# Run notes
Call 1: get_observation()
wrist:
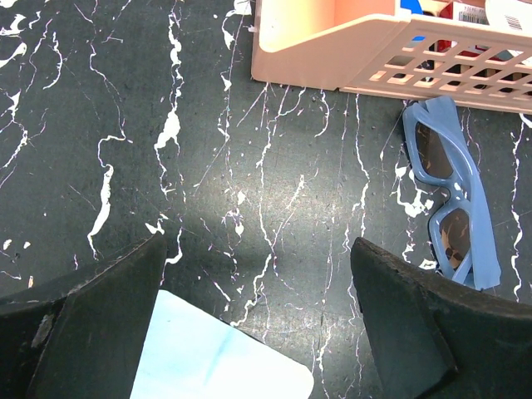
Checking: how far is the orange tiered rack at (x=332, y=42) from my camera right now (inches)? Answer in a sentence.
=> Along the camera's viewing axis, the orange tiered rack at (x=332, y=42) is 7.1 inches out.
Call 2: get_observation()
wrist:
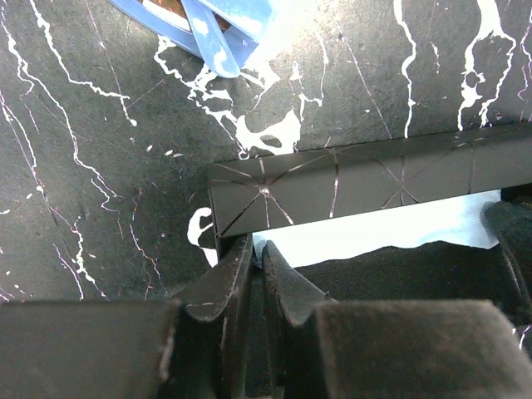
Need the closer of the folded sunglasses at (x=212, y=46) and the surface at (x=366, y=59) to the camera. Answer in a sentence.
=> Checking the folded sunglasses at (x=212, y=46) against the surface at (x=366, y=59), the one with less depth is the folded sunglasses at (x=212, y=46).
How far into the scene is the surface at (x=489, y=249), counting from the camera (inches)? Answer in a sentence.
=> The surface at (x=489, y=249) appears at a camera distance of 6.7 inches.
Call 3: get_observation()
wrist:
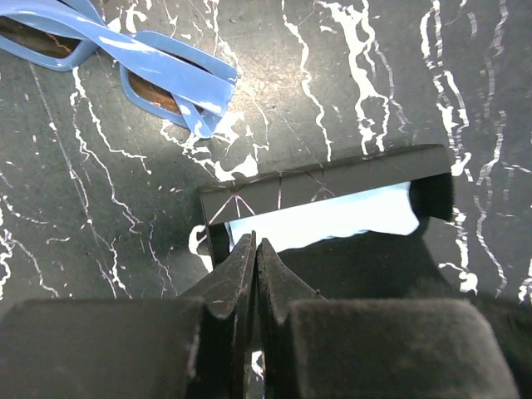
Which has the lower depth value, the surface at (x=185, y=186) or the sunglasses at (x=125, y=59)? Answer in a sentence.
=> Checking the surface at (x=185, y=186) against the sunglasses at (x=125, y=59), the one with less depth is the sunglasses at (x=125, y=59).
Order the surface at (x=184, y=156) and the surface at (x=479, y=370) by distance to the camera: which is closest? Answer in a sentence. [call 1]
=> Out of the surface at (x=184, y=156) and the surface at (x=479, y=370), closest to the camera is the surface at (x=479, y=370).
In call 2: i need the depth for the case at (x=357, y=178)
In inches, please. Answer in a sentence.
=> From the lens, the case at (x=357, y=178) is about 4.7 inches away.
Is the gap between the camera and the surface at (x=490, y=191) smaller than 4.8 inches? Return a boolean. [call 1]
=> False
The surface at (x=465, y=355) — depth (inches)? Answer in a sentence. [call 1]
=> The estimated depth of the surface at (x=465, y=355) from the camera is 2.6 inches.
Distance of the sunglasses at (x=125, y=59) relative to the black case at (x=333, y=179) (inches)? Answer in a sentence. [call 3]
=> The distance of the black case at (x=333, y=179) from the sunglasses at (x=125, y=59) is about 5.1 inches.
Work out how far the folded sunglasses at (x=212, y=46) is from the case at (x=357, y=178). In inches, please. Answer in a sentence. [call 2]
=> The straight-line distance between the folded sunglasses at (x=212, y=46) and the case at (x=357, y=178) is 2.7 inches.
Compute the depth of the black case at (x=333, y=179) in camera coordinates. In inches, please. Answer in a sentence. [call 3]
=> The distance between the lens and the black case at (x=333, y=179) is 7.7 inches.
